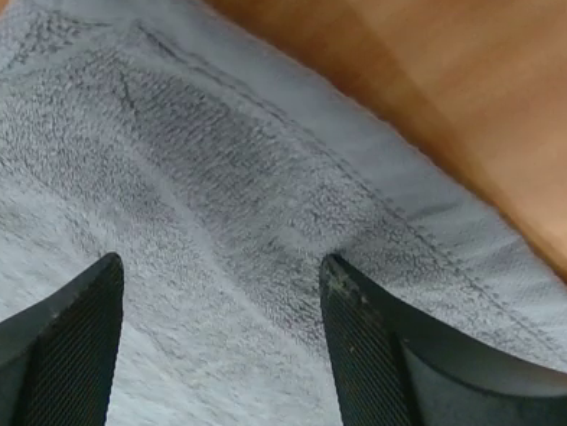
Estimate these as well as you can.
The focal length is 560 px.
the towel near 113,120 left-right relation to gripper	left
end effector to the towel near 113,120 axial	1.5 centimetres
